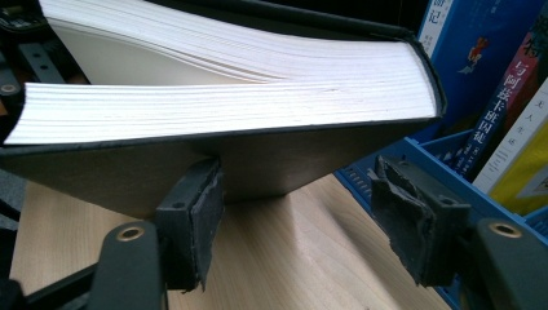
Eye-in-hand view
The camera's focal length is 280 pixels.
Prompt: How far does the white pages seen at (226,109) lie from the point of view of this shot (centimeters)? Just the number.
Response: 10.6

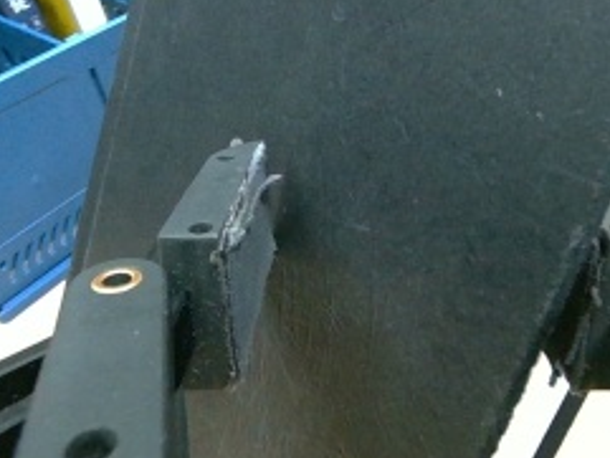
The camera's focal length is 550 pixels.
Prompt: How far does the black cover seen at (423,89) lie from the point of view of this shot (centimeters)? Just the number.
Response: 9.2

